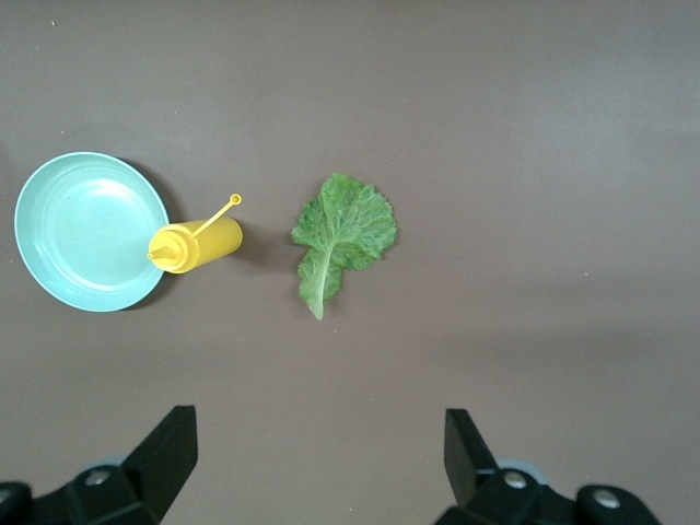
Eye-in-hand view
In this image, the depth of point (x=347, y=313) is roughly 55 centimetres.
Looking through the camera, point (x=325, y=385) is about 57 centimetres away.
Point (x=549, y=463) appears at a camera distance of 57 centimetres.
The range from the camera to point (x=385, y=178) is 52 centimetres.
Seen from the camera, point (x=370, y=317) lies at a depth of 55 centimetres.
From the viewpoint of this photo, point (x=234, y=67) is 50 centimetres away.
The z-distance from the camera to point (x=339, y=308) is 55 centimetres.
